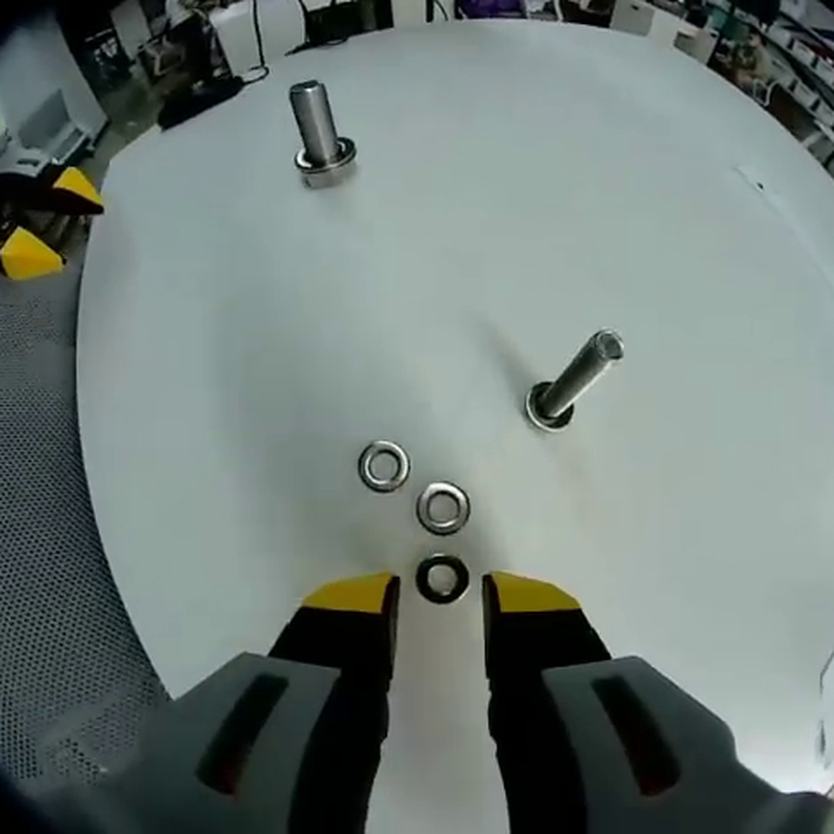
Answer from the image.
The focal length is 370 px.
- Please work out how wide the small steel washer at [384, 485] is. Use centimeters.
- 1.9 cm
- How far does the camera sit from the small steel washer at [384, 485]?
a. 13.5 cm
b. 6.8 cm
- a
